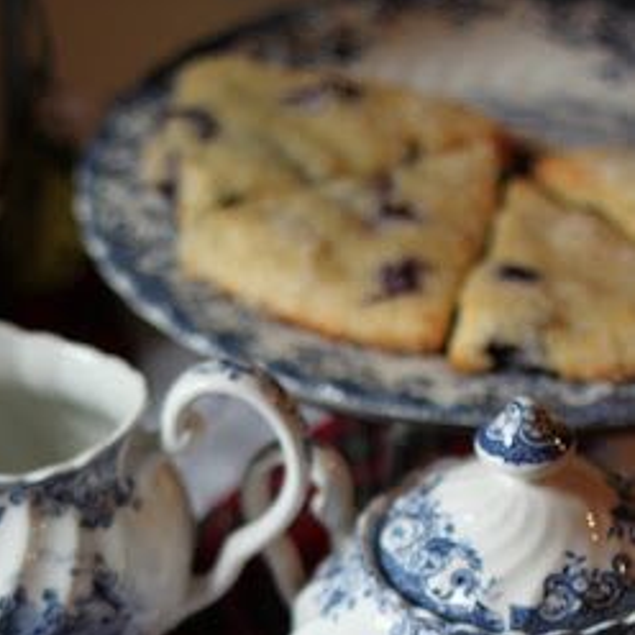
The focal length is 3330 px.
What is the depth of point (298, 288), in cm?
94.3
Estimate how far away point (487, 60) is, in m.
1.09
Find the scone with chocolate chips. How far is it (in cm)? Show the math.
Location: (293, 129)
Endpoints: (149, 142), (492, 121)
Size in the image = √((492 − 149)² + (142 − 121)²) = 344 px
Actual size ≈ 10.6 cm
Distance = focal length × actual size / size in the image = 3330 × 10.6 / 344 = 102.6 cm
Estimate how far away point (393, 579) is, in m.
0.83
